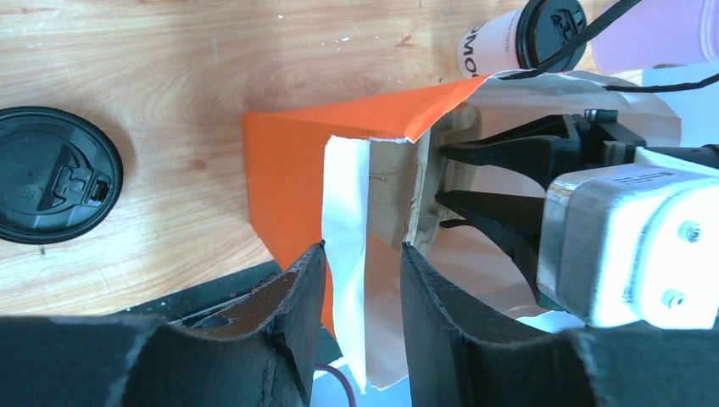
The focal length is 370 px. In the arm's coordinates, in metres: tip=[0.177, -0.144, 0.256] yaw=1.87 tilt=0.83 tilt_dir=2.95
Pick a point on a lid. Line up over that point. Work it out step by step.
Lid: pixel (61, 164)
Spot straight below the gripper: (255, 187)
Offset right in the picture ≈ -0.137 m
Offset up in the picture ≈ 0.025 m
Picture right, in the arm's axes = (cos(yaw), sin(yaw)) = (cos(1.87), sin(1.87)) = (-0.295, 0.956)
Picture up, in the arm's axes = (-sin(yaw), cos(yaw)) = (-0.956, -0.295)
Move = offset right × picture right + offset up × picture up = -0.137 × (-0.295, 0.956) + 0.025 × (-0.956, -0.295) = (0.017, -0.138) m
New position = tip + move = (0.177, -0.144) + (0.017, -0.138) = (0.194, -0.282) m
Distance to move = √(0.017² + (-0.138)²) = 0.139 m
Already lined up (within 0.02 m)? 0.139 ≥ 0.02, so no
